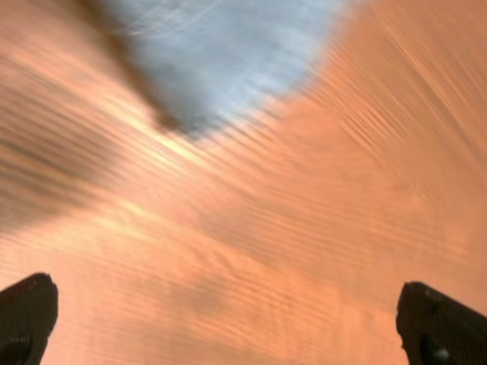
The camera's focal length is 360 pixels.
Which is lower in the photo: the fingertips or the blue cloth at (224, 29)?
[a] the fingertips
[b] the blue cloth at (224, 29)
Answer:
a
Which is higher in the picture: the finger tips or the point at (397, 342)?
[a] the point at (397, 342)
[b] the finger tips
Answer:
b
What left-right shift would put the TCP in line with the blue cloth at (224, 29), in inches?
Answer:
Left by 0.1 in.
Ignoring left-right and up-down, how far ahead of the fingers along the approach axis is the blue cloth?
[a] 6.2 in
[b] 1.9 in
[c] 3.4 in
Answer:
a
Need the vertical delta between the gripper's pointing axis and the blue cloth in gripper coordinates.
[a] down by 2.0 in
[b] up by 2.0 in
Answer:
b
